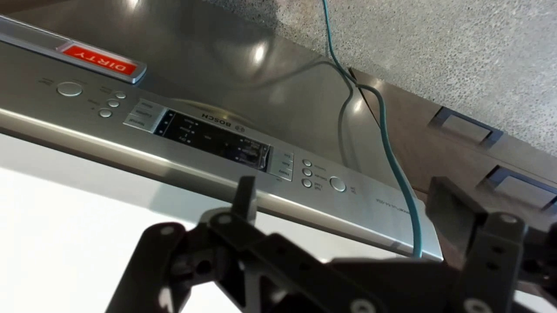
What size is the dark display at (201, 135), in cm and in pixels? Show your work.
True size ~ 11.6 cm
Opposite edges: (161, 121), (265, 157)
Size in the image = sqrt((265 - 161)**2 + (157 - 121)**2) = 110 px
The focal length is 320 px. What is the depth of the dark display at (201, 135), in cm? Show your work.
Depth = focal length * true size / size in the image = 320 * 11.6 / 110 = 33.7 cm
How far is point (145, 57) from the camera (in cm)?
47.7
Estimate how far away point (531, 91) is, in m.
1.094
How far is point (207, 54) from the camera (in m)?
0.595
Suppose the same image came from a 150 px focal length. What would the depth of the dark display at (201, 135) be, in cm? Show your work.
Depth = focal length * true size / size in the image = 150 * 11.6 / 110 = 15.8 cm
